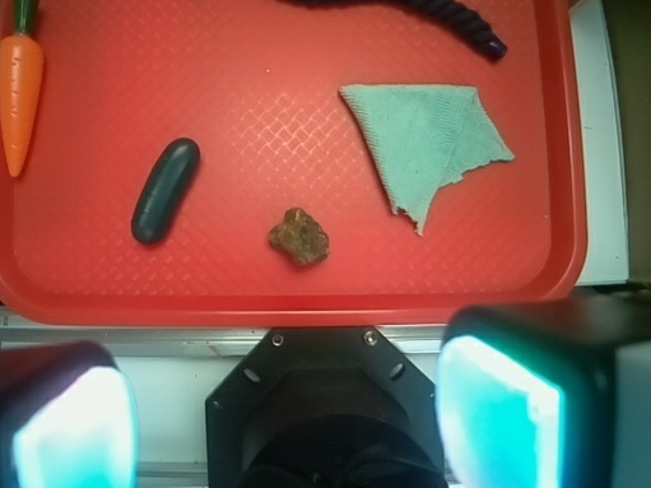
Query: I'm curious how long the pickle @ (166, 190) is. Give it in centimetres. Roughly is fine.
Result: 7 centimetres.
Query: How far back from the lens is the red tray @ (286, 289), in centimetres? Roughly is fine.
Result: 28 centimetres.
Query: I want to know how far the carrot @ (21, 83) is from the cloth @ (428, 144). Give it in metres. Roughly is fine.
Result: 0.28 metres.
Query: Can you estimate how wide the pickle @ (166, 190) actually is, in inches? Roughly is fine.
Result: 1 inch.
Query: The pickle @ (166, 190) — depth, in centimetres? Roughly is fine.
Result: 27 centimetres.
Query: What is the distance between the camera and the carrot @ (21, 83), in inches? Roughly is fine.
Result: 10 inches.
